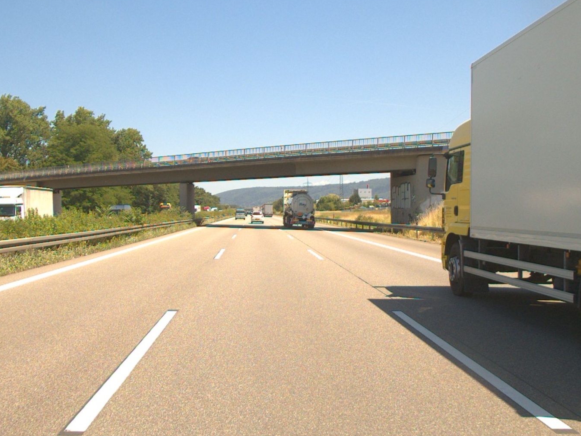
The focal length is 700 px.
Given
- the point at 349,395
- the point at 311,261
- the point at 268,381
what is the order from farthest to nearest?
the point at 311,261 > the point at 268,381 > the point at 349,395

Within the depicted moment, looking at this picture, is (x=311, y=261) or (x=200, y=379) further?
(x=311, y=261)

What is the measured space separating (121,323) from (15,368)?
9.22 ft

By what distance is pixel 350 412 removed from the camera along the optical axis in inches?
213

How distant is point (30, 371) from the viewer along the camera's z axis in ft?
21.8

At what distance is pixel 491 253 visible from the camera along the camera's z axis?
11.7 meters

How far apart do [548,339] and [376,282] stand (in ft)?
22.8

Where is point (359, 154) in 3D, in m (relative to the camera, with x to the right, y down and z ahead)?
(5.87, -5.15, 59.27)

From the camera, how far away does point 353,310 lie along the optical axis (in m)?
11.1

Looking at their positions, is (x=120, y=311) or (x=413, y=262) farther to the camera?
(x=413, y=262)

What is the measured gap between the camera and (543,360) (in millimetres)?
7503

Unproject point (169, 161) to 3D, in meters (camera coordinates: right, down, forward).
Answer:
(-13.15, -5.85, 75.52)

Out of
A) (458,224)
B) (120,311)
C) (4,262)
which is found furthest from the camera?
(4,262)

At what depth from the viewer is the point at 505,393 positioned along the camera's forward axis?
20.1 feet

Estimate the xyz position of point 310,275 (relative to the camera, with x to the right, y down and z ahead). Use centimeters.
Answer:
(49, 134, 1698)

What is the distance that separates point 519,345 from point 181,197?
68976 mm

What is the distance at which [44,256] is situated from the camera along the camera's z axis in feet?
64.5

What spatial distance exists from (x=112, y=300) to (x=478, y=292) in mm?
6303

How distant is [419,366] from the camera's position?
23.1ft

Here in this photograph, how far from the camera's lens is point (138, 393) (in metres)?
5.83

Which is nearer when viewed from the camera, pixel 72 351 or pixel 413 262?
pixel 72 351

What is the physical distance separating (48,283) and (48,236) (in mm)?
8284

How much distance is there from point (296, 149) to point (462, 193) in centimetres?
5053
